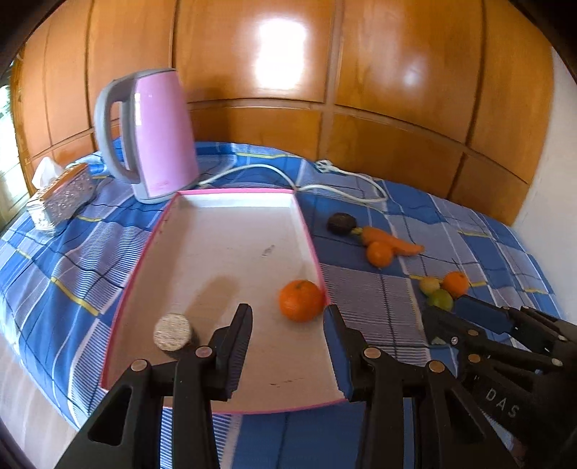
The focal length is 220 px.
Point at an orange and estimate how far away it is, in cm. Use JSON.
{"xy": [301, 300], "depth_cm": 18.3}
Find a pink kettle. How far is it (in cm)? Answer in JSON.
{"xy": [157, 137], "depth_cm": 28.1}
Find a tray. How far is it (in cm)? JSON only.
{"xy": [219, 249], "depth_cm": 26.5}
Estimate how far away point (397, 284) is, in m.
0.254
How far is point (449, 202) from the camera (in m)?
0.469
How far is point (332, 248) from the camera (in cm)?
29.2
